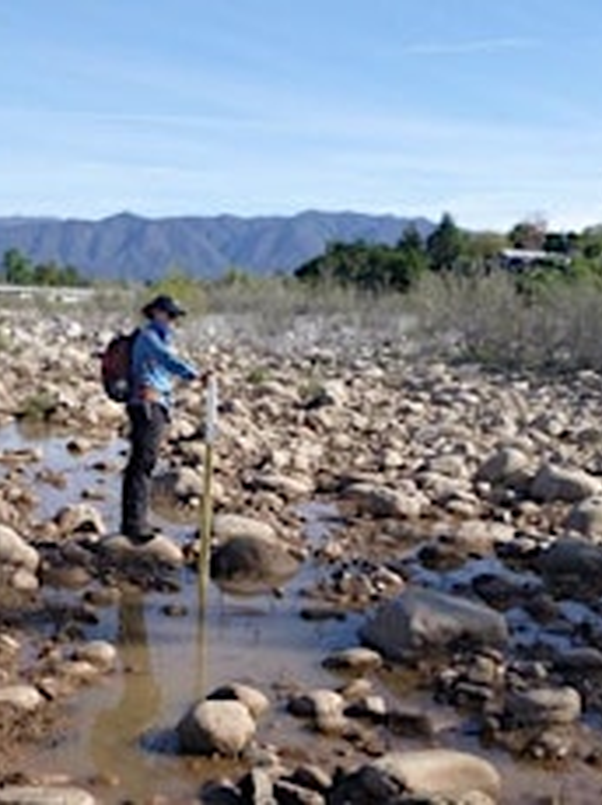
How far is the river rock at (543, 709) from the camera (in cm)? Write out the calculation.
Endpoints: (504, 708), (582, 705)
Physical span ~ 36.2 cm
Span in pixels = sqrt((582 - 504)**2 + (708 - 705)**2) = 78 px
Focal length ~ 1360 px
Depth = focal length * physical span / span in pixels = 1360 * 36.2 / 78 = 631.2 cm
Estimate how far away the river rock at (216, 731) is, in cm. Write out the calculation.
Endpoints: (174, 729), (257, 728)
Physical span ~ 35.2 cm
Span in pixels = sqrt((257 - 174)**2 + (729 - 728)**2) = 83 px
Depth = focal length * physical span / span in pixels = 1360 * 35.2 / 83 = 576.8 cm
